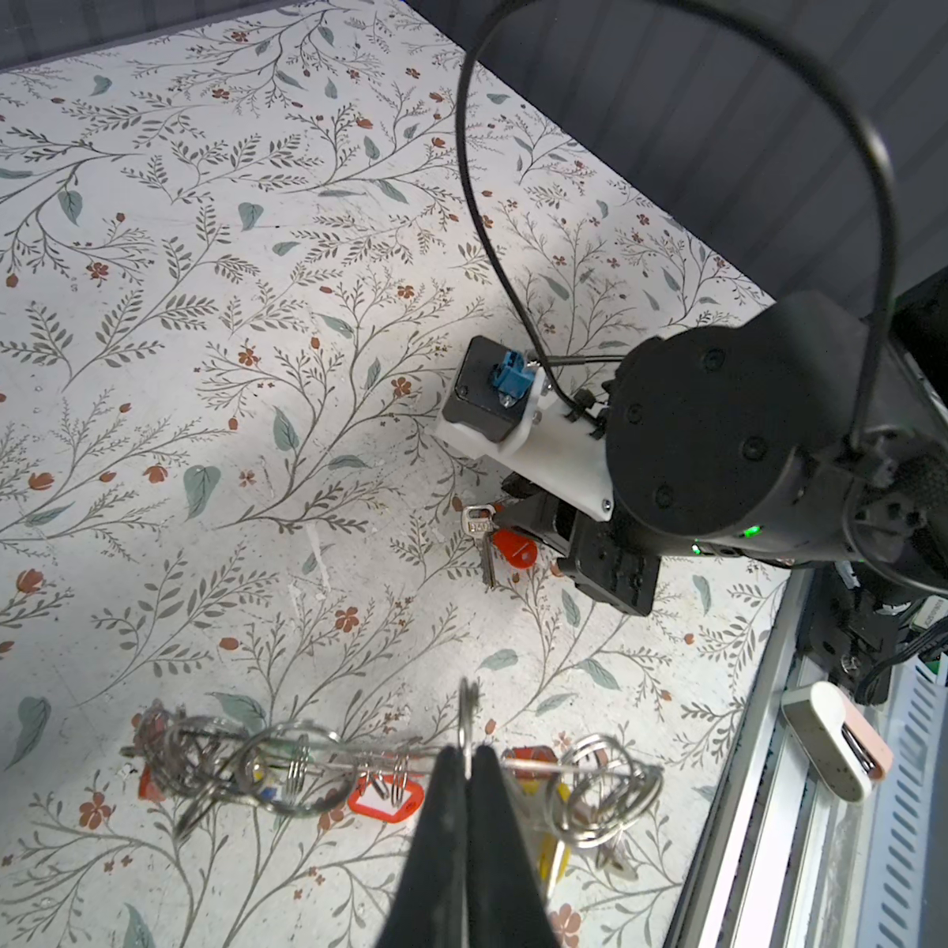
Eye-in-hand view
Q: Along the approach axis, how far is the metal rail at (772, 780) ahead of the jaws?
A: 15.9 centimetres
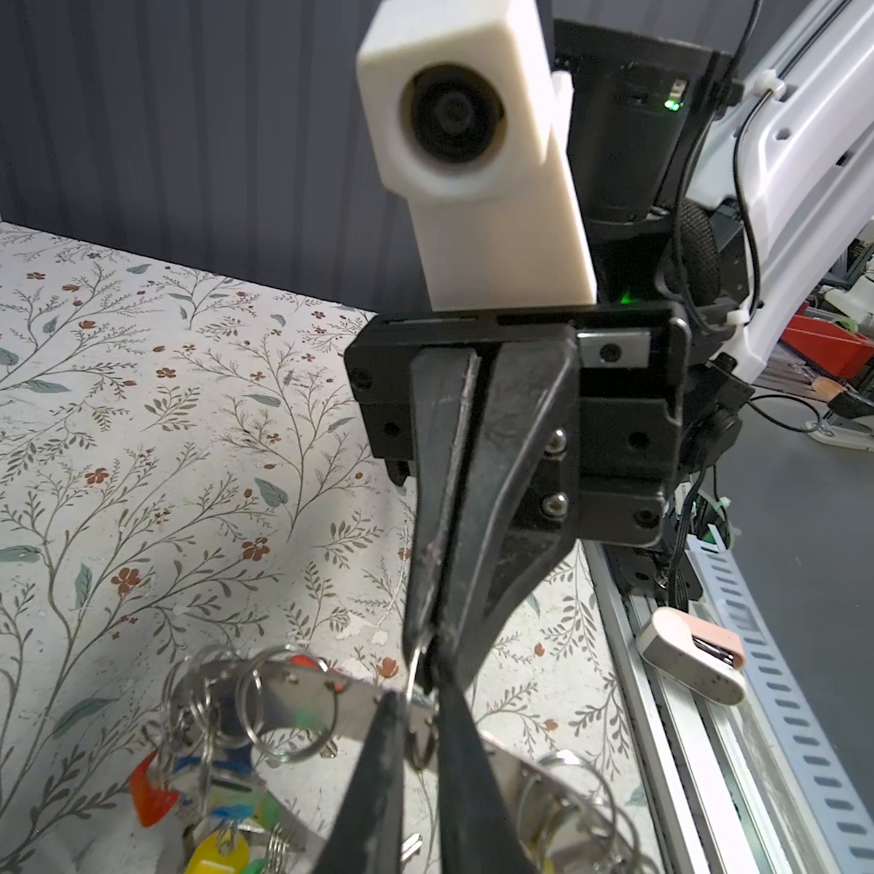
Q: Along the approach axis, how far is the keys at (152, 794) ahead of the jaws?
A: 7.1 centimetres
